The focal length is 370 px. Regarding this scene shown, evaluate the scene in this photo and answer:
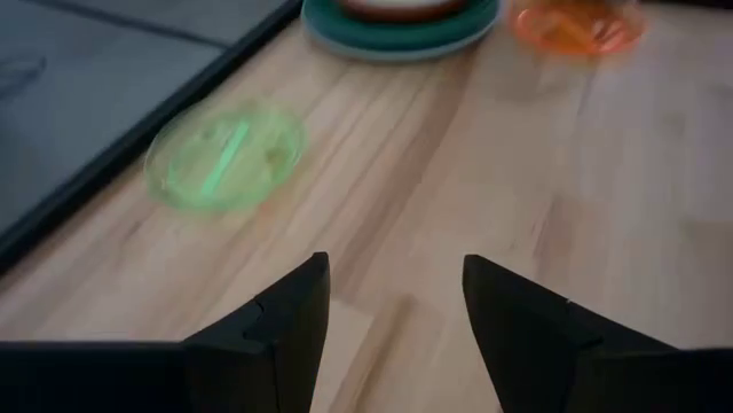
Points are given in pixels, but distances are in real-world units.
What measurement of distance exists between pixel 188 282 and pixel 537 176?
0.994ft

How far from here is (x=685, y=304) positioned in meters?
0.252

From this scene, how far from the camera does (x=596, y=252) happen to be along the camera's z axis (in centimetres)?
27.9

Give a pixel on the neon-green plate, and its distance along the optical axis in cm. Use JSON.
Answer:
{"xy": [223, 155], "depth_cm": 36.2}

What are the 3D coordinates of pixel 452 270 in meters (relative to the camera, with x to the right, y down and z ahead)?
(0.063, 0.045, 0.277)

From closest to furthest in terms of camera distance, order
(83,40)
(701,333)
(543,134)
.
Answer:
(701,333) → (543,134) → (83,40)

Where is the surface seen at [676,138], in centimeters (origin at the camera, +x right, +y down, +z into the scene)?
(29.0, -6.8, 34.7)

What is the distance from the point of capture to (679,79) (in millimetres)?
399

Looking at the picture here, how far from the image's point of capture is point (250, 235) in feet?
0.996

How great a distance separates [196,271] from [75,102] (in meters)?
2.282

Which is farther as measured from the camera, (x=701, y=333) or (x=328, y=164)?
(x=328, y=164)

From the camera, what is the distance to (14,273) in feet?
0.956

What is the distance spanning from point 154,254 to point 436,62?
1.189 feet

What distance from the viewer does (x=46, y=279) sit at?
11.28 inches

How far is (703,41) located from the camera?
1.435 feet

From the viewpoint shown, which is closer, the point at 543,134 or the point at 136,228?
the point at 136,228

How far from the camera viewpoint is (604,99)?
387 mm

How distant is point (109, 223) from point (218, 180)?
0.097 meters
